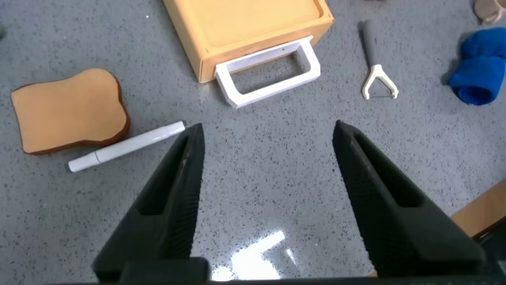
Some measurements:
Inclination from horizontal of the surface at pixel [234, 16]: 2 deg
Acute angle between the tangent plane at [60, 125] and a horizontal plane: 2 deg
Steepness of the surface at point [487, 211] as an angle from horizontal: 0 deg
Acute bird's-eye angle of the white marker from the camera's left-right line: 25 deg
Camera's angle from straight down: 18 deg
